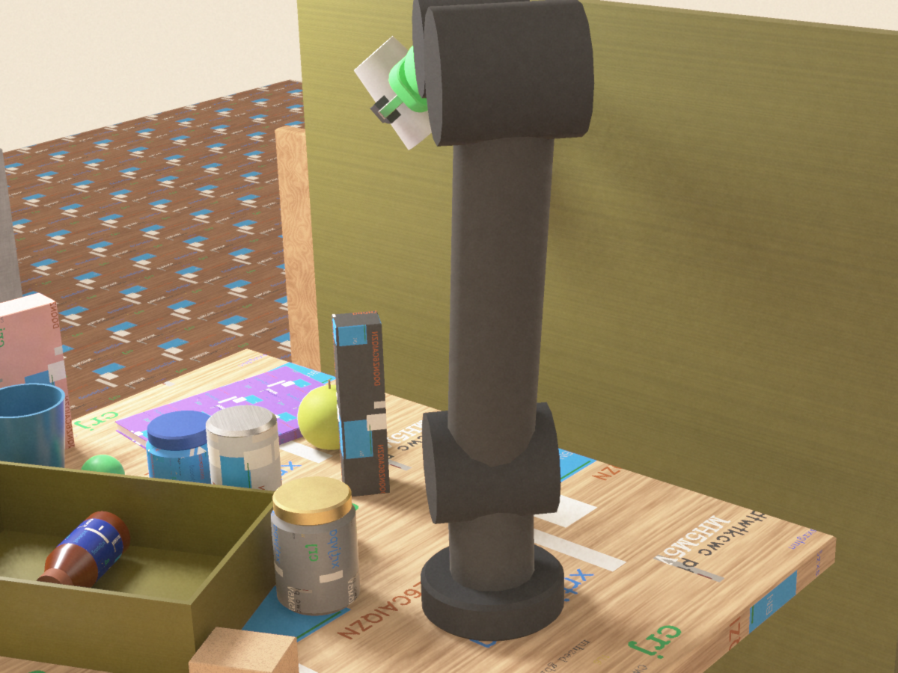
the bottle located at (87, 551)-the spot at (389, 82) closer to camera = The bottle located at (87, 551).
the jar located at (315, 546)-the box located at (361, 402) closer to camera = The jar.
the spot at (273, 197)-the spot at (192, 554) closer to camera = The spot at (192, 554).
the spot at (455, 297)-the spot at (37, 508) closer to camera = The spot at (455, 297).
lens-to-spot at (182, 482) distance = 4.8 feet.
